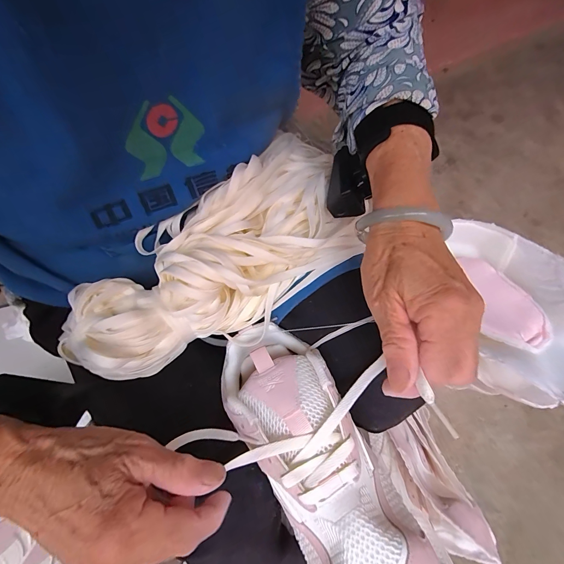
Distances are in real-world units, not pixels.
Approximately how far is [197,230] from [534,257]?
0.338 m

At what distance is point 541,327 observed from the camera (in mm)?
299

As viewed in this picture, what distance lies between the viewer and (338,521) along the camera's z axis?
0.205m

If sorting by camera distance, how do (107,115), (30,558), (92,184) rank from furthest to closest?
(30,558)
(92,184)
(107,115)

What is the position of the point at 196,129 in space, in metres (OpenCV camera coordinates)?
(-0.073, -0.131, 0.269)

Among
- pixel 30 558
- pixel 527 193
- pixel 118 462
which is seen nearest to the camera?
pixel 118 462

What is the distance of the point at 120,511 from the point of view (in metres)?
0.167

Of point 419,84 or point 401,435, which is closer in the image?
point 419,84

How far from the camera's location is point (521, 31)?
1.184 metres

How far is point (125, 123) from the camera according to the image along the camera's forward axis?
0.232 meters

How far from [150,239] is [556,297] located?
39.6cm

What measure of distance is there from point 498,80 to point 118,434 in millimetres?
1457

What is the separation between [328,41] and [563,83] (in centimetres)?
131.4

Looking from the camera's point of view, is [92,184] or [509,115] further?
[509,115]

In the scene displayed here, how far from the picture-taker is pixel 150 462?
0.188 metres

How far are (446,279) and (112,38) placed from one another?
247mm

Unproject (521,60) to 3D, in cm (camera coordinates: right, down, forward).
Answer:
(83.7, -77.4, 109.6)

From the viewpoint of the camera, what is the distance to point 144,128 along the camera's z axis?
9.58 inches

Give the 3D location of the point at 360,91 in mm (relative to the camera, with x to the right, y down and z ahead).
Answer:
(65, -158, 260)

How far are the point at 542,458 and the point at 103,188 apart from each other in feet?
2.916

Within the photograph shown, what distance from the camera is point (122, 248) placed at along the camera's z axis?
0.309 m

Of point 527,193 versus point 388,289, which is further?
point 527,193

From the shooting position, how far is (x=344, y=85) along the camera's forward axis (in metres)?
0.292
